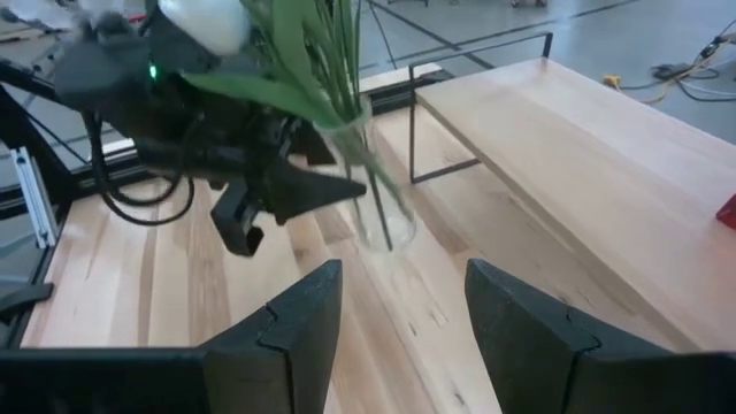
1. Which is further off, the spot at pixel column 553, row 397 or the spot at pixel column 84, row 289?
spot at pixel column 84, row 289
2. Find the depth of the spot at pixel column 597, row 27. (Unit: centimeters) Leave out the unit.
324.9
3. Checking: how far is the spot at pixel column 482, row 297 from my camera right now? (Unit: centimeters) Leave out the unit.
9.3
